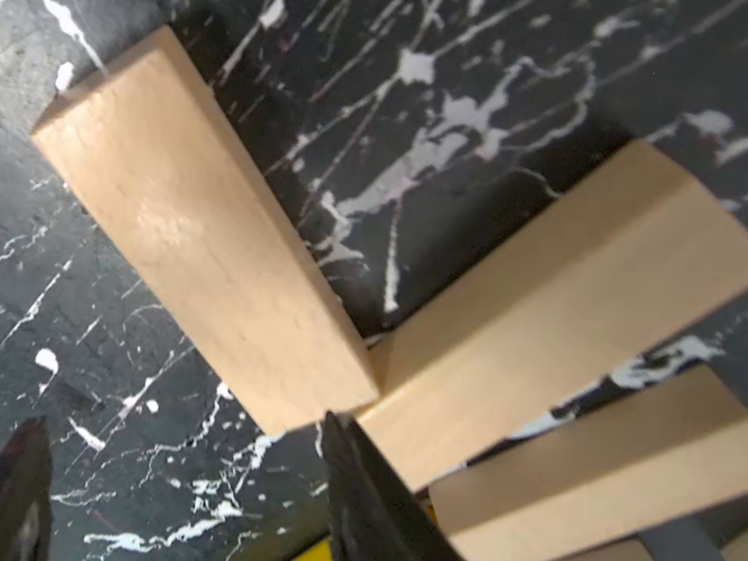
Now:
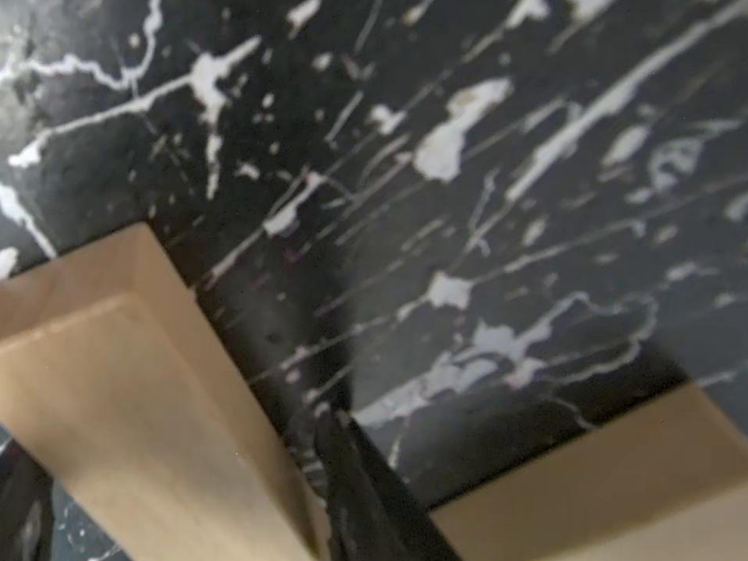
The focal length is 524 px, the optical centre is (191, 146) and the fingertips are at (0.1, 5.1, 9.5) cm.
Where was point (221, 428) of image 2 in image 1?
[237, 175]
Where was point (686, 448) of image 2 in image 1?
[630, 184]
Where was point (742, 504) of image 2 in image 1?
[680, 220]
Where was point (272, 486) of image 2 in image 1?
[289, 247]
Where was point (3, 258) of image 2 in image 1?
[62, 72]
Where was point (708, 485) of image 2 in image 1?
[645, 203]
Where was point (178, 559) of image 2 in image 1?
[217, 322]
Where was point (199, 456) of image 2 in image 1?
[223, 205]
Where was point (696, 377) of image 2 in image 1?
[642, 134]
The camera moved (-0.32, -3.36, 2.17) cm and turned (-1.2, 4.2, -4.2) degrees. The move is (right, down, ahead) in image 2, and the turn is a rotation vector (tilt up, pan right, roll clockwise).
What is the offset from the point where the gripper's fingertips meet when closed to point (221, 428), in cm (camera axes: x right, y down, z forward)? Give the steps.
In image 1: (237, 175)
Lens distortion: small
Corrected for the turn = (237, 175) rotated by (1.2, -4.2, 4.2) degrees = (197, 166)
Disparity in y = 166 − 428 = -262 px
Pixels from centre = 166 − 146 = 20 px
Depth = (focal length × move down − pixels from centre × move ahead) / disparity = (524 × (-3.36) − 20 × 2.17) / (-262) = (-1760.64 − 43.4) / (-262) = -1804.04 / (-262) = 6.9 cm
Right of the camera ≈ 0.4 cm
Down from the camera ≈ 3.5 cm
From the fingertips = (right, down, depth) − fingertips = (0.4, 3.5, 6.9) − (0.1, 5.1, 9.5) = (0.3, -1.6, -2.6) cm
Would closing now pinch that exact spot? no
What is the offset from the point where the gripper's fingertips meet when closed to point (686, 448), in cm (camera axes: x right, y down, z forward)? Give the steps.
In image 1: (630, 184)
Lens distortion: small
Corrected for the turn = (630, 184) rotated by (1.2, -4.2, 4.2) degrees = (564, 200)
Disparity in y = 200 − 448 = -248 px
Pixels from centre = 200 − 146 = 54 px
Depth = (focal length × move down − pixels from centre × move ahead) / disparity = (524 × (-3.36) − 54 × 2.17) / (-248) = (-1760.64 − 117.18) / (-248) = -1877.82 / (-248) = 7.6 cm
Right of the camera ≈ 7.2 cm
Down from the camera ≈ 4.1 cm
From the fingertips = (right, down, depth) − fingertips = (7.2, 4.1, 7.6) − (0.1, 5.1, 9.5) = (7.1, -1.0, -1.9) cm
Would closing now pinch that exact spot? no
